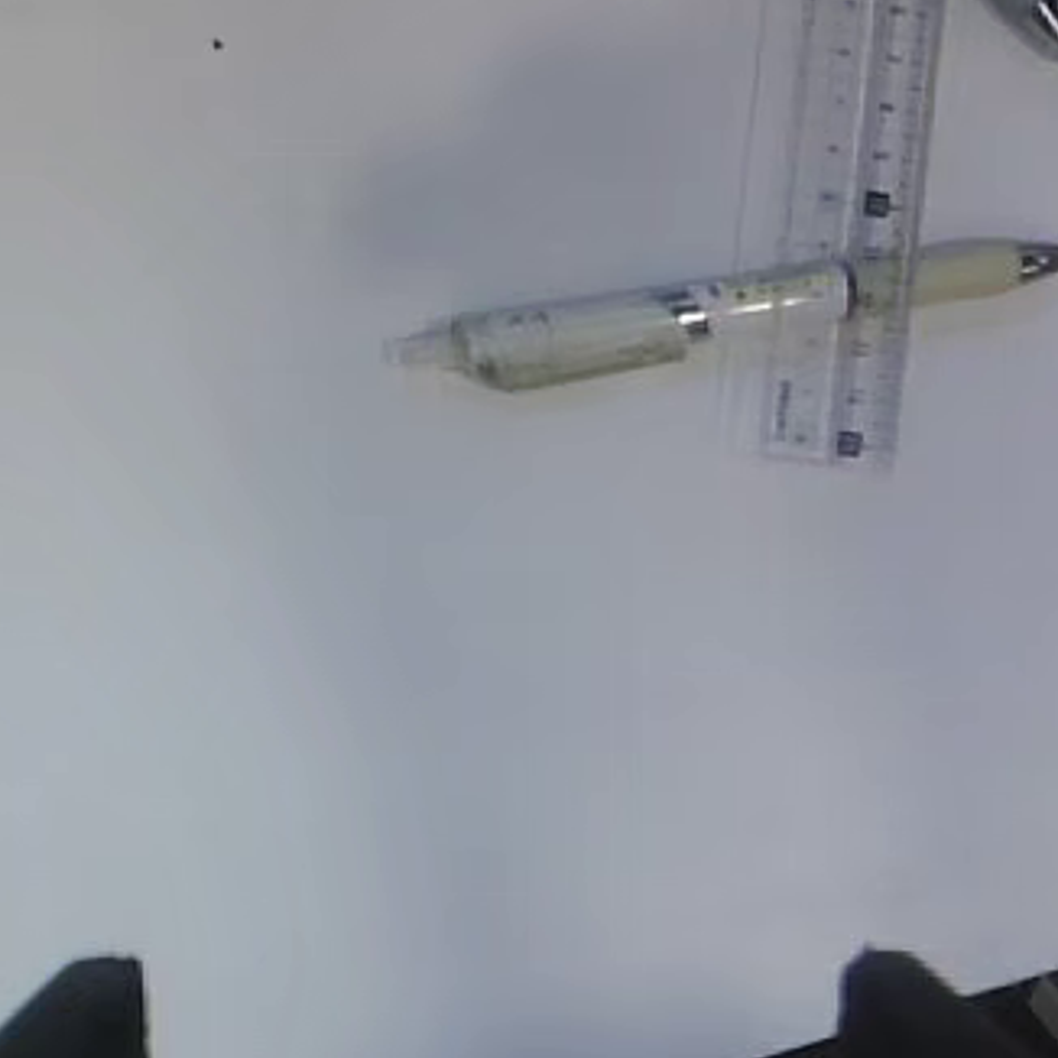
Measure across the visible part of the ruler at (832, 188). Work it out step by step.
Actual size ≈ 3.8 cm
Edges: (748, 179), (922, 198)
Size in pixels = √((922 - 748)² + (198 - 179)²) = 175 px
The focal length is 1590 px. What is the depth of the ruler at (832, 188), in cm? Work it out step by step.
Depth = focal length · actual size / size in pixels = 1590 · 3.8 / 175 = 34.5 cm
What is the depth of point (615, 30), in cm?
33.2
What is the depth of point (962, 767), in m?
0.35
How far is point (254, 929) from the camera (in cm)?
32.5
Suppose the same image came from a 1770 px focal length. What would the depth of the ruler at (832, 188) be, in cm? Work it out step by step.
Depth = focal length · actual size / size in pixels = 1770 · 3.8 / 175 = 38.4 cm
